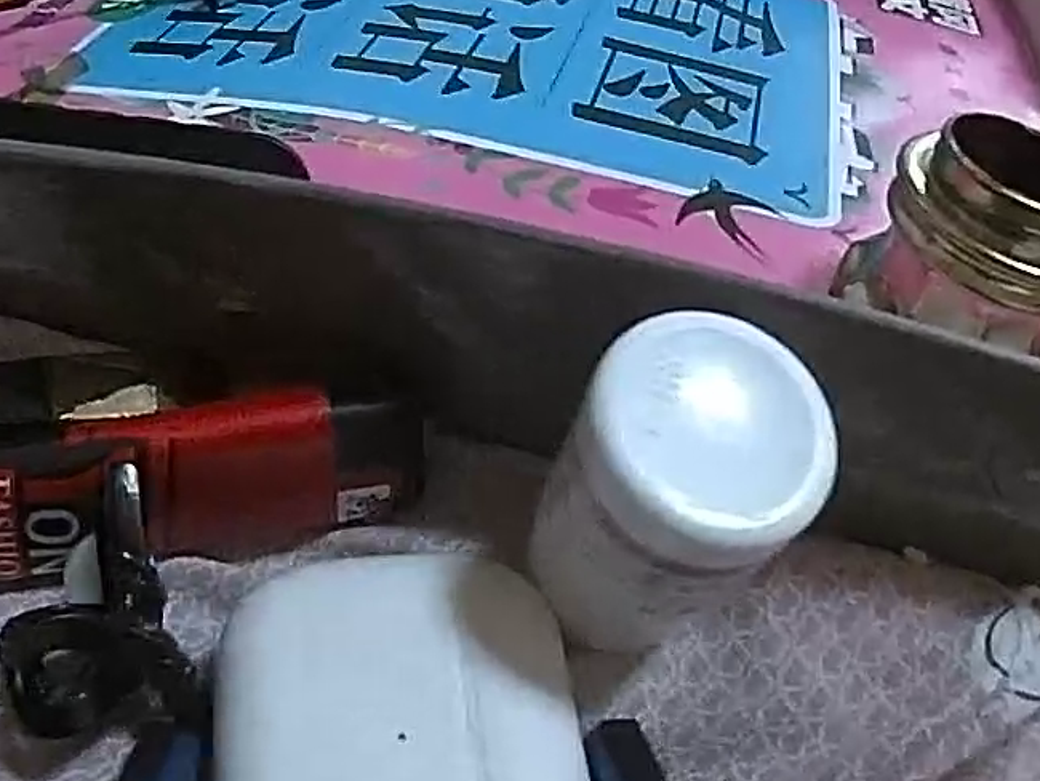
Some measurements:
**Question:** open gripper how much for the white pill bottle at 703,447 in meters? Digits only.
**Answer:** 0.024

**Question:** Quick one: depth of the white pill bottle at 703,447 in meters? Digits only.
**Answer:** 0.092

